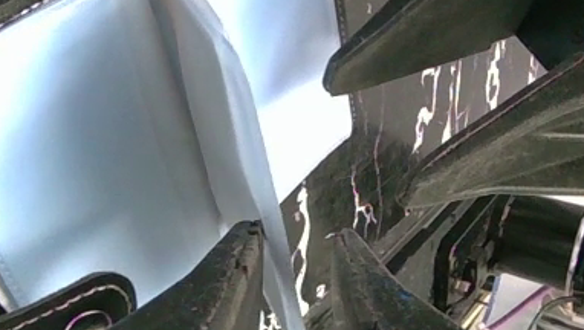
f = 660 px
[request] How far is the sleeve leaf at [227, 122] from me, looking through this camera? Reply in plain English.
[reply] It's about 17.2 cm away.
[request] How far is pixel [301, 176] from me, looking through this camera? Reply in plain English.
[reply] The camera is 24.4 cm from pixel [301, 176].
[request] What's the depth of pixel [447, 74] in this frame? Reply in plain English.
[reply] The camera is 35.2 cm from pixel [447, 74].
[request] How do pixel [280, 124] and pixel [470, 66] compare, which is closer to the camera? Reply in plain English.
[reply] It's pixel [280, 124].
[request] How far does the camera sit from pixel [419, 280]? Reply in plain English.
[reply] 39.9 cm.
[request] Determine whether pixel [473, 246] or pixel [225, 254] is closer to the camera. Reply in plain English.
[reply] Pixel [225, 254] is closer.
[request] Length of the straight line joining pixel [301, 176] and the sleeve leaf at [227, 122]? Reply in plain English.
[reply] Roughly 7.7 cm in a straight line.
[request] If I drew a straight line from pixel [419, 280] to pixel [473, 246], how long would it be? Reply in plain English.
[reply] Close to 6.4 cm.
